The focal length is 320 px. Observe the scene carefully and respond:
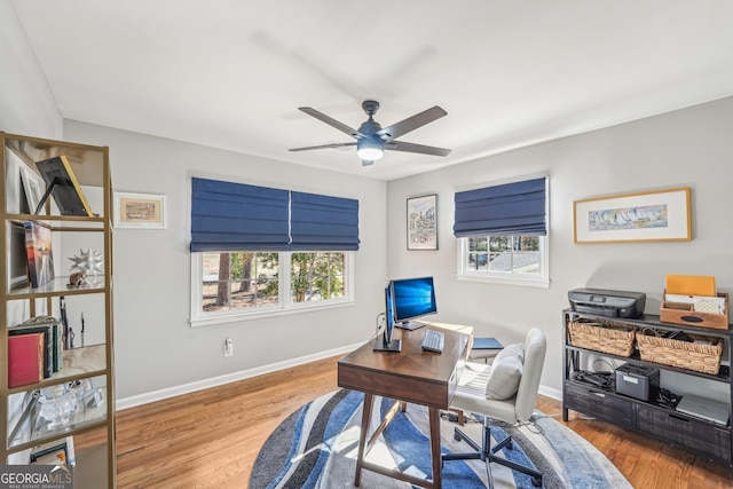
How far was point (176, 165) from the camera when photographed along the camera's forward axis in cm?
309

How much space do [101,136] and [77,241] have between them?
0.90m

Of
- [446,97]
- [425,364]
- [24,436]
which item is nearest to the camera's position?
[24,436]

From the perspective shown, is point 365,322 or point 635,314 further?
point 365,322

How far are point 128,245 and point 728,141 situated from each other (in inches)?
186

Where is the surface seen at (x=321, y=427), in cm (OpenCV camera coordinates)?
(-35, 143, 251)

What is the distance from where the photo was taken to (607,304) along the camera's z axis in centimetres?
242

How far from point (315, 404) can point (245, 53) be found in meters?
2.72

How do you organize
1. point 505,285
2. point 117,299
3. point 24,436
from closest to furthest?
point 24,436 → point 117,299 → point 505,285

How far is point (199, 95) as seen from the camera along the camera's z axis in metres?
2.23

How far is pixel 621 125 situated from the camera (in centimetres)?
268

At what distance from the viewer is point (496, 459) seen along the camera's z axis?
199 cm

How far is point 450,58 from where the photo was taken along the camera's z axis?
181 cm

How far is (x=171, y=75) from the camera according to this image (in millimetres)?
1977

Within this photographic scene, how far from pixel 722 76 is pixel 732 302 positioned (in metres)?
1.49

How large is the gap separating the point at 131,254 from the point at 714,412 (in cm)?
452

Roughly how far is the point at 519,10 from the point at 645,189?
200cm

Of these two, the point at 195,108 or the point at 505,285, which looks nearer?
the point at 195,108

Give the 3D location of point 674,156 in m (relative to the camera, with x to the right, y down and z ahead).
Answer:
(2.34, -0.67, 2.44)

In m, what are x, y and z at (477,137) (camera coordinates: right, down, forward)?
(1.05, -1.01, 3.05)

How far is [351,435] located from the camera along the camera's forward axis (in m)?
2.39

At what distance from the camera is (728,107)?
2.22 m
